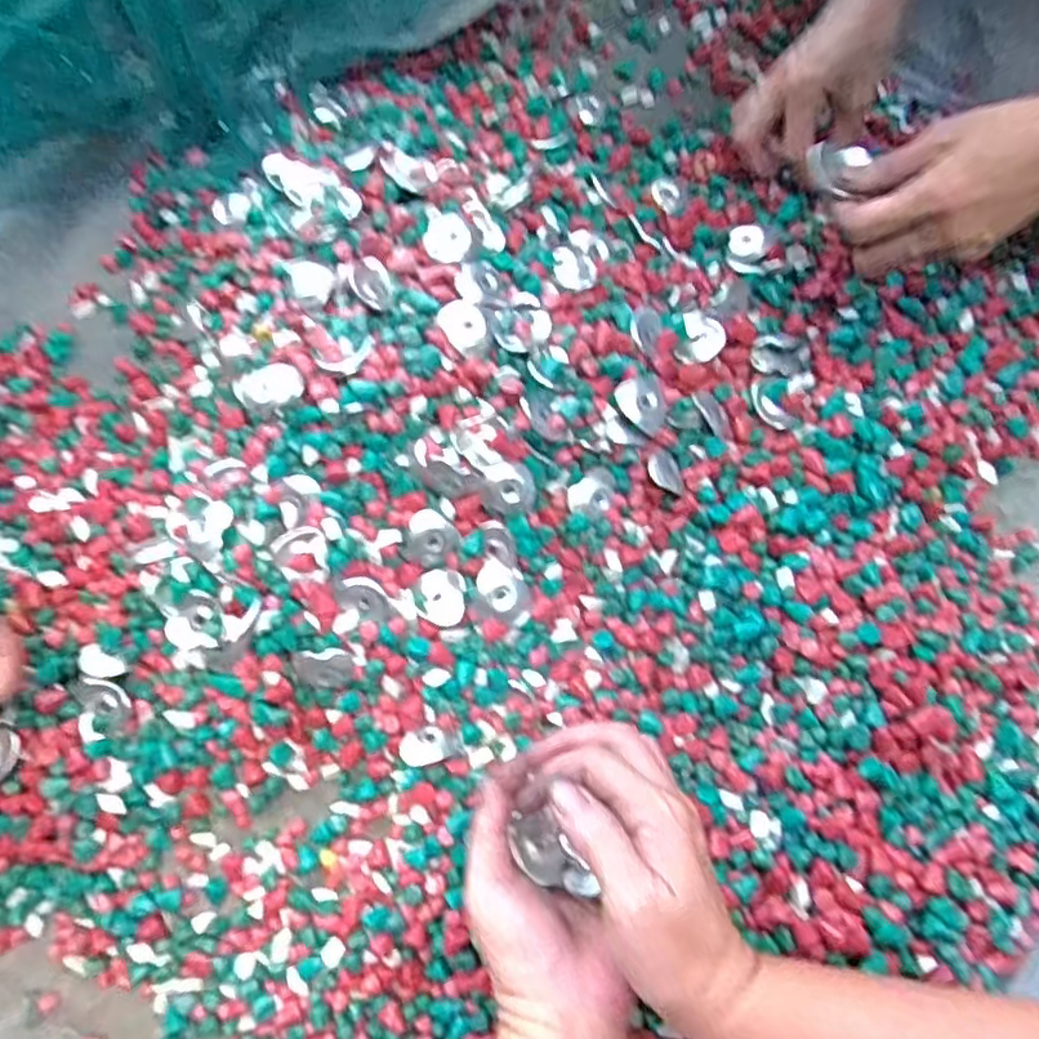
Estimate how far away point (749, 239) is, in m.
0.562
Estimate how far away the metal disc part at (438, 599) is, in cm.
49.1
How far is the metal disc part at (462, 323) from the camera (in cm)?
50.5
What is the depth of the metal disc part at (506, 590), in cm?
49.7
